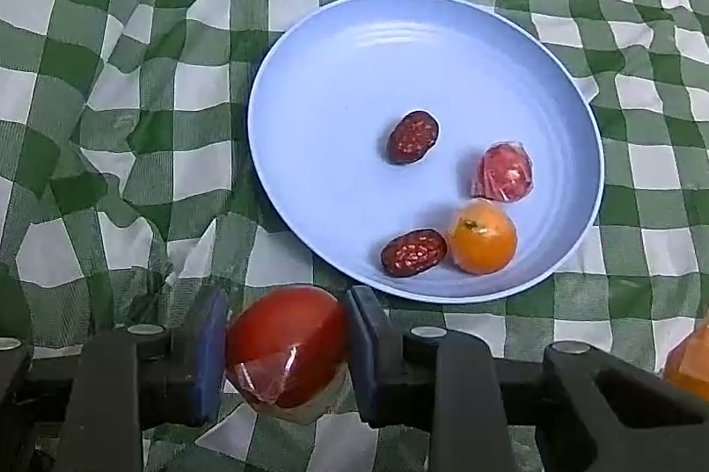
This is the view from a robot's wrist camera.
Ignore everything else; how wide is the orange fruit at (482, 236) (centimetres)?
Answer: around 3.4 centimetres
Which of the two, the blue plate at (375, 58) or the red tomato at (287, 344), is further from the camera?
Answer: the blue plate
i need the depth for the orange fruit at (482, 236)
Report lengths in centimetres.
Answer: around 30.2 centimetres
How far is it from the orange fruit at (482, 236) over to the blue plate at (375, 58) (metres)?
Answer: around 0.136 metres
